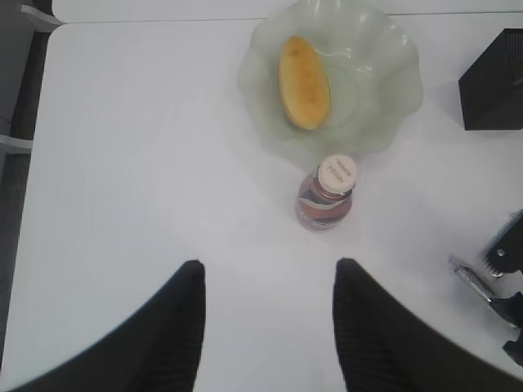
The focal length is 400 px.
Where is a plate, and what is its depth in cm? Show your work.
Position in the image: (391, 99)
Opposite edges: (244, 100), (417, 54)
Span in the image = sqrt((417 - 244)^2 + (100 - 54)^2) = 179 px
True span: about 21.4 cm
Depth = focal length * true span / span in the image = 400 * 21.4 / 179 = 47.8 cm
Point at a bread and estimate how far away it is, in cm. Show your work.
Position in the image: (301, 80)
Opposite edges: (294, 36), (312, 129)
Span in the image = sqrt((312 - 294)^2 + (129 - 36)^2) = 95 px
True span: about 11.8 cm
Depth = focal length * true span / span in the image = 400 * 11.8 / 95 = 49.7 cm
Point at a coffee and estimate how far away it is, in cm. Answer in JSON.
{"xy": [327, 194], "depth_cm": 35.2}
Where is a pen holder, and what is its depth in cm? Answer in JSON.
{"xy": [494, 82], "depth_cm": 44.3}
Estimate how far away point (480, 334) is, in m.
0.449
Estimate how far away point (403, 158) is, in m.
0.505
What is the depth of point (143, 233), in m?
0.491
